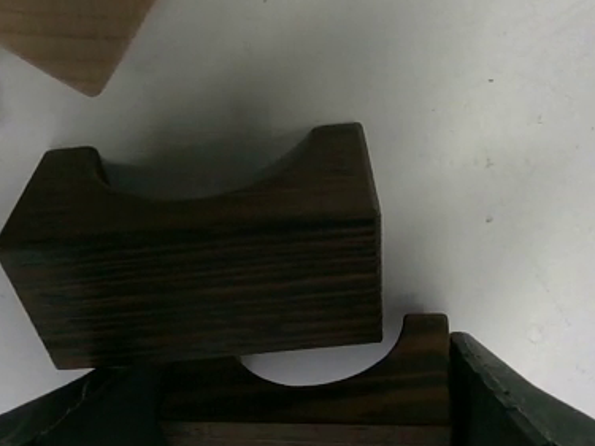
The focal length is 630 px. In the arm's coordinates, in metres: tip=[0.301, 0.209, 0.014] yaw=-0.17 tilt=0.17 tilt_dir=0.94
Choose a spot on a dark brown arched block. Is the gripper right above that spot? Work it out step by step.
Dark brown arched block: at (307, 434)
Going straight down, the gripper lands at: (312, 340)
Error right in the picture ≈ -0.002 m
Error up in the picture ≈ 0.008 m, after correcting for the viewing angle (in raw pixels, the point is below the landing spot)
Picture right, in the arm's axes = (cos(yaw), sin(yaw)) = (cos(-0.17), sin(-0.17)) = (0.986, -0.169)
Picture up, in the arm's axes = (-sin(yaw), cos(yaw)) = (0.169, 0.986)
Move = error right * picture right + error up * picture up = -0.002 * (0.986, -0.169) + 0.008 * (0.169, 0.986) = (-0.001, 0.008) m
Target = tip + move = (0.301, 0.209) + (-0.001, 0.008) = (0.300, 0.217) m
Distance to move = sqrt((-0.001)^2 + 0.008^2) = 0.008 m
Lined up (within 0.02 m)? 0.008 < 0.02, so yes
